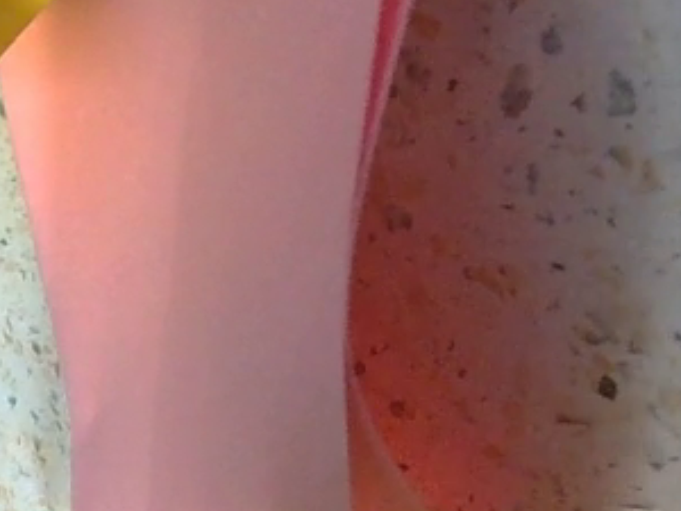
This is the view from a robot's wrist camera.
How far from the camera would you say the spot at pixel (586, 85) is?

7.7 cm

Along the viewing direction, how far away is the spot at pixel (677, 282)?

7.5 cm

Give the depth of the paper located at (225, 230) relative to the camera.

10.7 cm

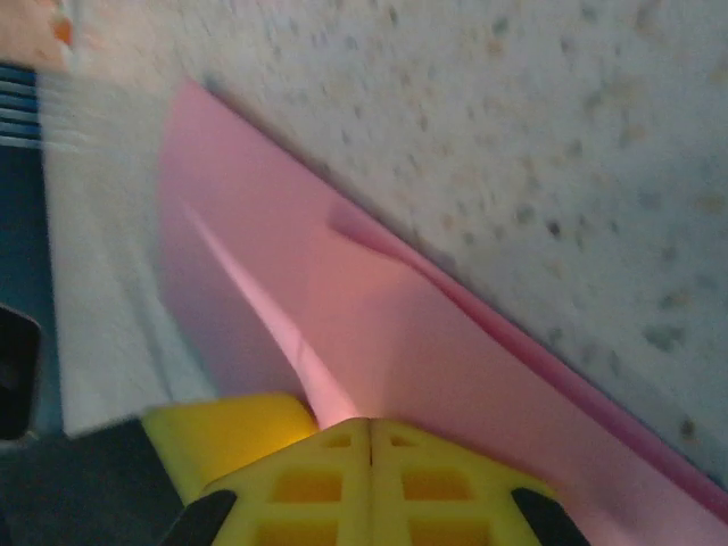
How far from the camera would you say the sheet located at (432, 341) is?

8.6 cm

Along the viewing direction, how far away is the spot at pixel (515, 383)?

7.3 cm

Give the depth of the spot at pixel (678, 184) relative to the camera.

5.6 cm

